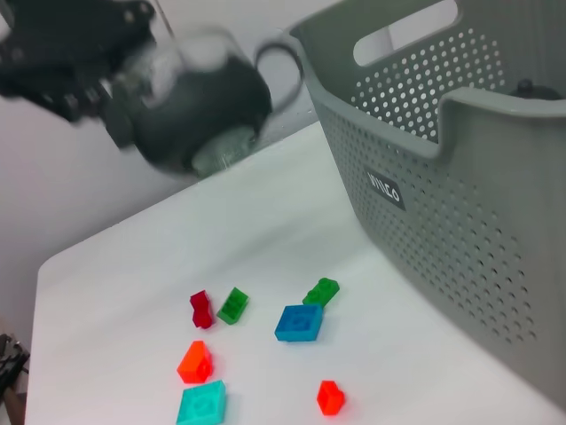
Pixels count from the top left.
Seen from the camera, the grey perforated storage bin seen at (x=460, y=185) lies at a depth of 262 mm.
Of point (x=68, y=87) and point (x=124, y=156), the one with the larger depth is point (x=124, y=156).
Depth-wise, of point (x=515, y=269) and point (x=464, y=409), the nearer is point (x=515, y=269).
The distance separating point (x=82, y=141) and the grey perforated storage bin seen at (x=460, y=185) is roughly 604 mm.
